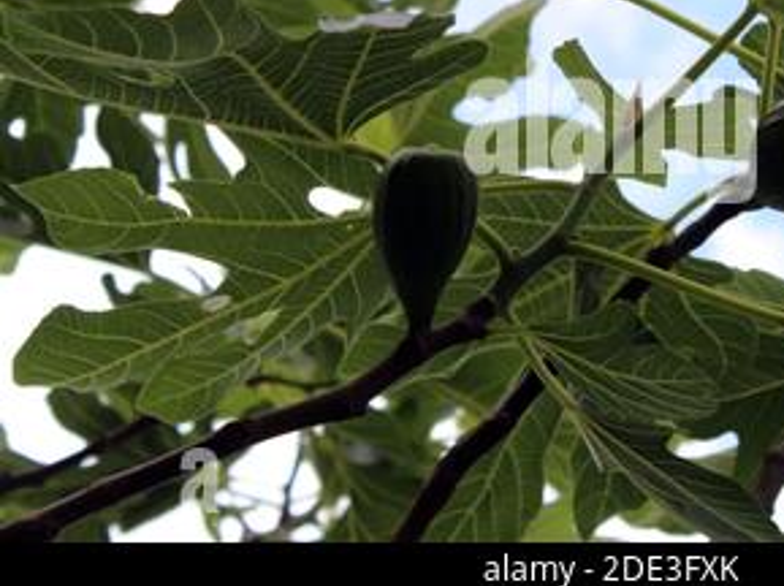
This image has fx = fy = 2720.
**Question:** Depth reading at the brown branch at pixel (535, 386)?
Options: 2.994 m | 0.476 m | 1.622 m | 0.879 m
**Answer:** 0.879 m

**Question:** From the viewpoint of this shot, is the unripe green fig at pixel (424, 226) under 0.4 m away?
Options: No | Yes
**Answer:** No

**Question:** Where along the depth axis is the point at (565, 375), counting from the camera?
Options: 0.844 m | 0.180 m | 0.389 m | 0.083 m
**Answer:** 0.844 m

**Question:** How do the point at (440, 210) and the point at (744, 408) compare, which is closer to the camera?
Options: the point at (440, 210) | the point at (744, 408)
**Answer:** the point at (440, 210)

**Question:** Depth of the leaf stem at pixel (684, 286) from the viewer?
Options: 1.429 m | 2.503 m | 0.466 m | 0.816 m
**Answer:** 0.816 m

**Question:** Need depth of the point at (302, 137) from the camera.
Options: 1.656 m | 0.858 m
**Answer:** 0.858 m

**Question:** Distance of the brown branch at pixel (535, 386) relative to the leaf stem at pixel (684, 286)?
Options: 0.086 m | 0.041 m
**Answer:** 0.086 m

